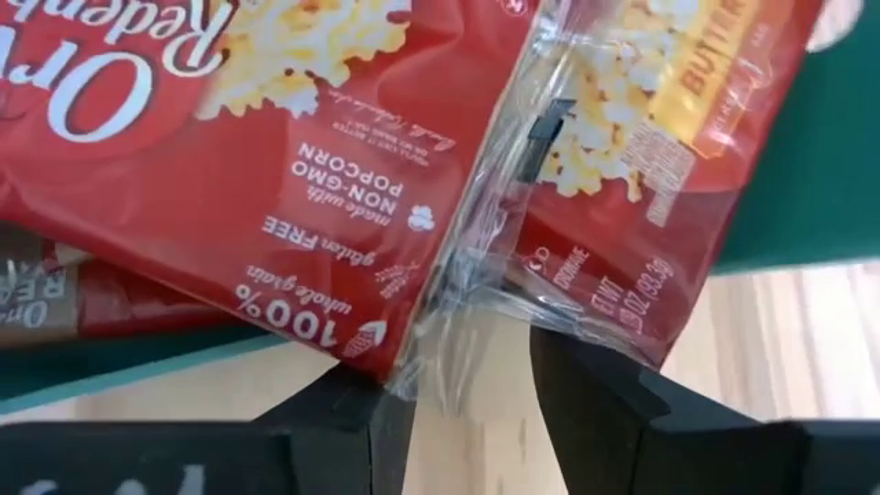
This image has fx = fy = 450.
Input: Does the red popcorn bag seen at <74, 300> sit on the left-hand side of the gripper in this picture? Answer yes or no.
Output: yes
